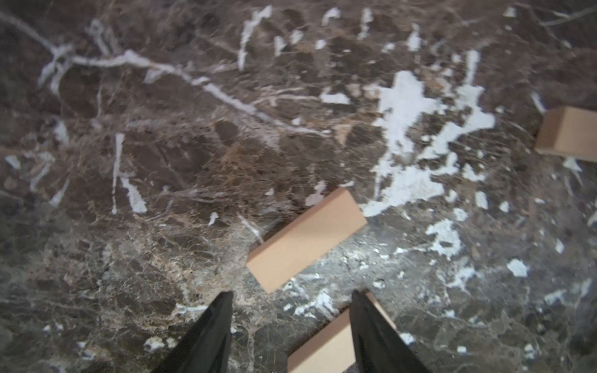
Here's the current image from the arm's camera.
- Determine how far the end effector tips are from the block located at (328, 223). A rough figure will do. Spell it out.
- Sixty-six millimetres.
